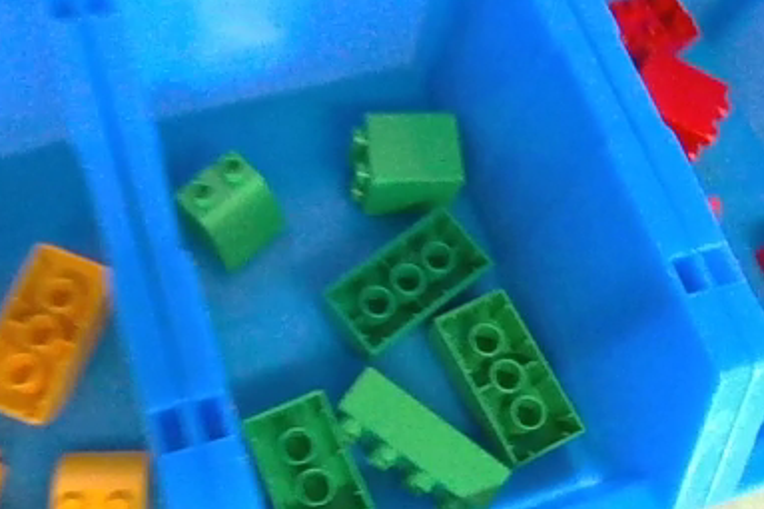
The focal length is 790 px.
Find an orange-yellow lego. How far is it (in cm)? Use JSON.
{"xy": [38, 342], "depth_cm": 29.7}
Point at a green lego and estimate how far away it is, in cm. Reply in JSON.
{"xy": [314, 486], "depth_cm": 28.4}
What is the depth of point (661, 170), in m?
0.24
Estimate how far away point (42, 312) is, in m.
0.30
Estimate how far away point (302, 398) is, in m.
0.29
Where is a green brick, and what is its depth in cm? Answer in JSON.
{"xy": [425, 266], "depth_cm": 31.4}
